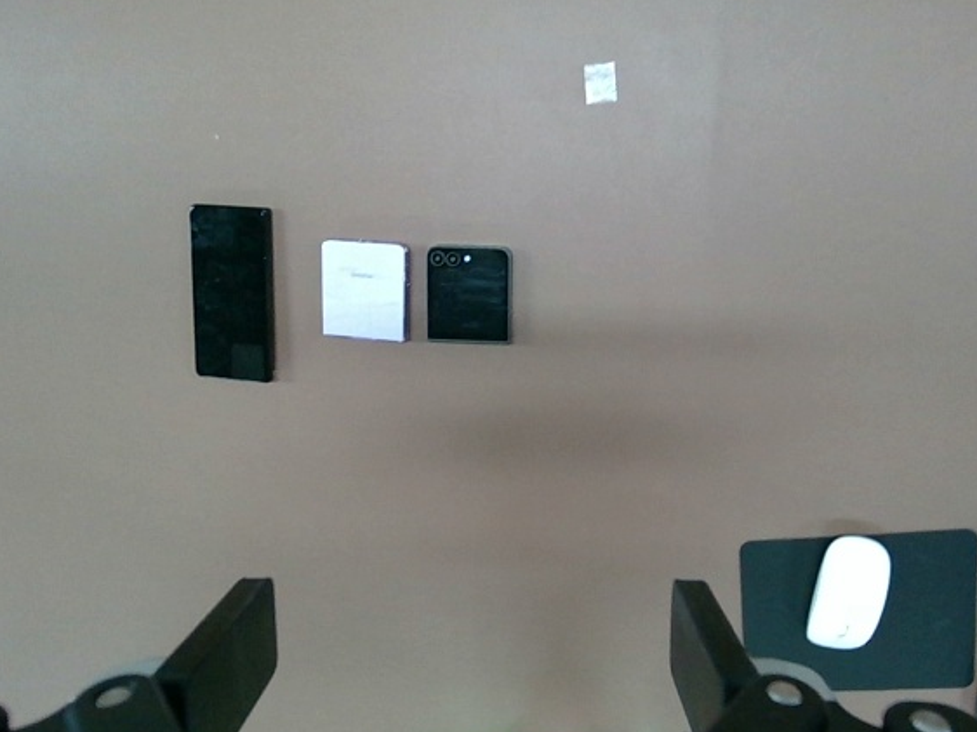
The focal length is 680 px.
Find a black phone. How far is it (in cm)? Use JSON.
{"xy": [230, 237], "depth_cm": 58.6}
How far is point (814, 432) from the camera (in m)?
0.584
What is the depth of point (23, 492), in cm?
67.9
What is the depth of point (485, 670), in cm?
67.5
